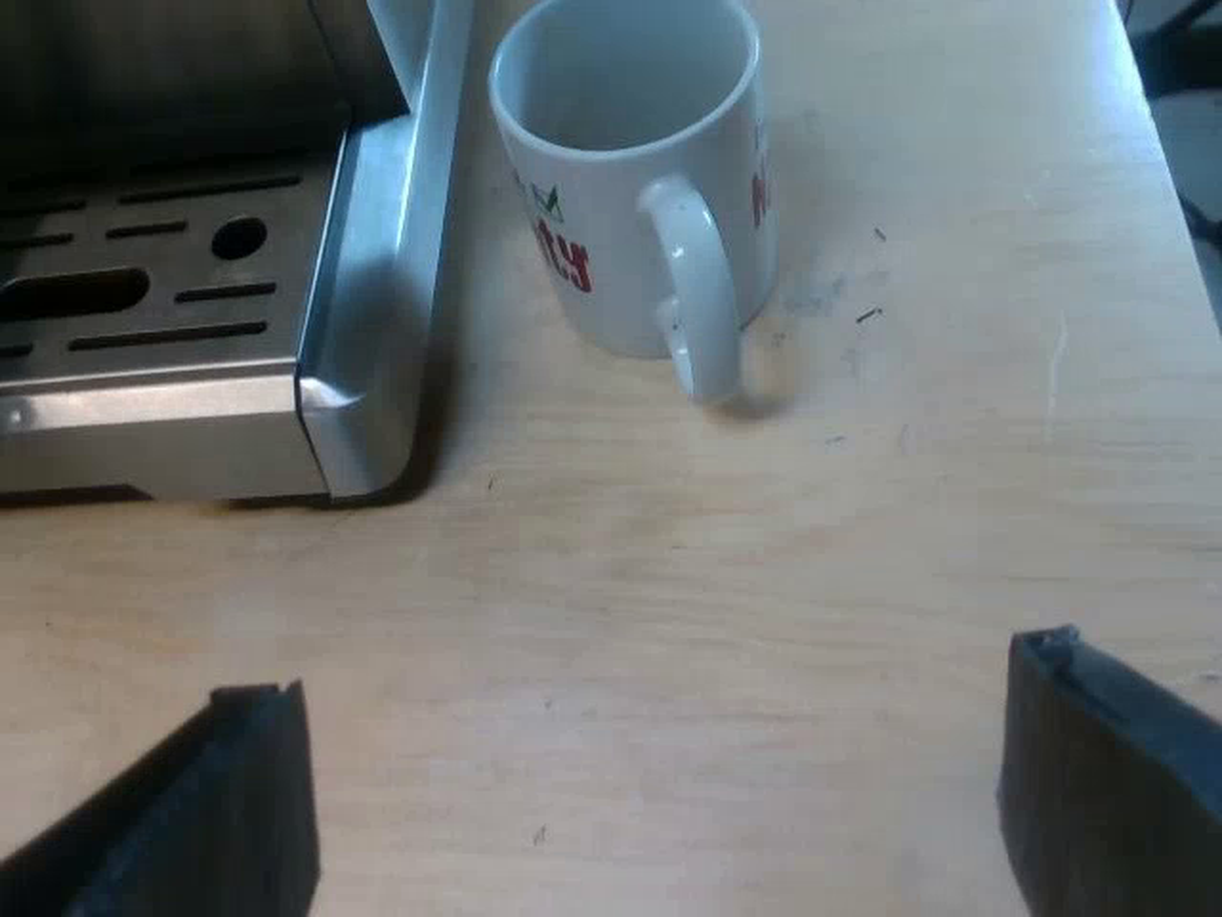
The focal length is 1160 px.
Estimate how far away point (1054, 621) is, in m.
0.336
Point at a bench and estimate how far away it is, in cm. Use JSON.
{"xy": [804, 631], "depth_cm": 34.6}
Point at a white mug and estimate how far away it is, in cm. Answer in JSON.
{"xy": [619, 182], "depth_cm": 33.7}
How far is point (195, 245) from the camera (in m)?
0.390
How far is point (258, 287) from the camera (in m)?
0.377
